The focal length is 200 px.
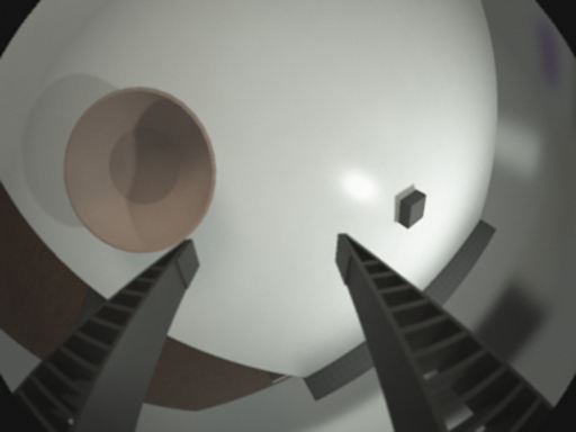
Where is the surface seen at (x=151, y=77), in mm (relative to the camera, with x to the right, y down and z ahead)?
(-115, -116, 115)

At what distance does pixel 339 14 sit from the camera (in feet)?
0.456

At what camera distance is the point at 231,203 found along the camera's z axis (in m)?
0.202

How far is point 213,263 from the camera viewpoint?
0.227 metres

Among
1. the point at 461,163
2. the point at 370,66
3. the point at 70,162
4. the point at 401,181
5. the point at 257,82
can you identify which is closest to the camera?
the point at 70,162

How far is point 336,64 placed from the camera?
6.74 inches

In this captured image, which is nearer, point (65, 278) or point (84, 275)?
point (84, 275)

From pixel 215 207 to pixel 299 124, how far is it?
12.0 cm

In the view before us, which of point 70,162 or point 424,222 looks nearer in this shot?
point 70,162

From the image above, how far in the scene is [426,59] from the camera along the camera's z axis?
0.665 feet

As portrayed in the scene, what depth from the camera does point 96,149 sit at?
110mm

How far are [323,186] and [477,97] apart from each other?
541 millimetres

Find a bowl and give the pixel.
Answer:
(140, 170)

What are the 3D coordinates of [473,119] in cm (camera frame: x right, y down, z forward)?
(48.0, -24.9, 33.0)

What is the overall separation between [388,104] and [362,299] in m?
0.258

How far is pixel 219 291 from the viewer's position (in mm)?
252

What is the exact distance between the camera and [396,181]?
0.291 m

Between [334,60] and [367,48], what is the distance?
55mm

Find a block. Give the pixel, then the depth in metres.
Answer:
(412, 208), 0.299 metres
